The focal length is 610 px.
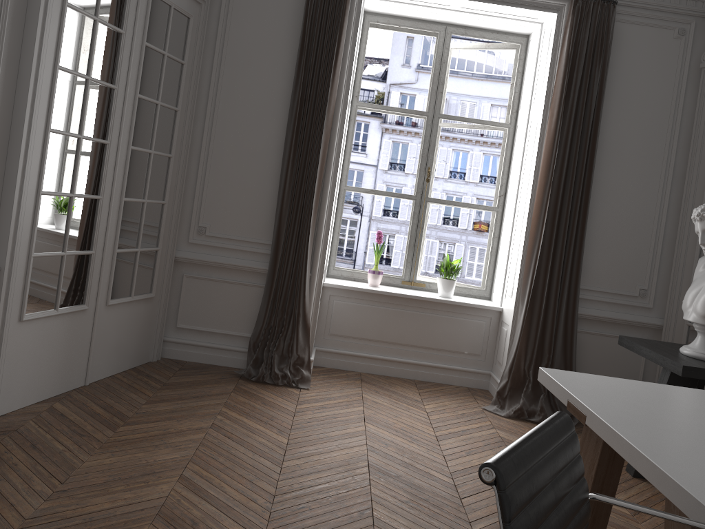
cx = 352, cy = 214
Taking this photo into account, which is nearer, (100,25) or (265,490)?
(265,490)

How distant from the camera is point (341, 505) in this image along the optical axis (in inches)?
107

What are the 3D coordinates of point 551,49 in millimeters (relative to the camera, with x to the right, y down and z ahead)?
(1515, -1255, 4626)

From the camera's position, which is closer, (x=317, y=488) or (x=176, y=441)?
(x=317, y=488)

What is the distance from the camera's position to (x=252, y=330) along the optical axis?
15.2ft

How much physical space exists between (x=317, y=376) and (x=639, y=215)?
9.05ft

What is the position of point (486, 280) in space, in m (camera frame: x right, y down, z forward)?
(1.17, 0.57, 5.31)

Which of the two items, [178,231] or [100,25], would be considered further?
[178,231]

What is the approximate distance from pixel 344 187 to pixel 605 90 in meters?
2.21

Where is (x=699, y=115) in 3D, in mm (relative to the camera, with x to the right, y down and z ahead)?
(2578, -740, 4518)

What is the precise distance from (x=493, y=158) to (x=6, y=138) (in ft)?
20.5

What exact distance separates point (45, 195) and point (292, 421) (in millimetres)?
1902

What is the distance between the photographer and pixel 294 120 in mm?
4495

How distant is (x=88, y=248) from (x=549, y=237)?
3150 mm

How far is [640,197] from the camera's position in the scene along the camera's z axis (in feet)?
15.3

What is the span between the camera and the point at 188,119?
4.45m

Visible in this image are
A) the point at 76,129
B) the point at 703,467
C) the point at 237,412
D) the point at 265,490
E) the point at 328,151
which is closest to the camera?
the point at 703,467

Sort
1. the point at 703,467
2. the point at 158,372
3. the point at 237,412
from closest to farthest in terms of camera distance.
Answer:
the point at 703,467 < the point at 237,412 < the point at 158,372

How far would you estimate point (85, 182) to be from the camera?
3520mm

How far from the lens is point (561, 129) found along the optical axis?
455cm

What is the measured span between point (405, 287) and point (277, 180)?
1.53 m

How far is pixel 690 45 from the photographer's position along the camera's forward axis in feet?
15.2

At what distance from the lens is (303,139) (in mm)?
4567
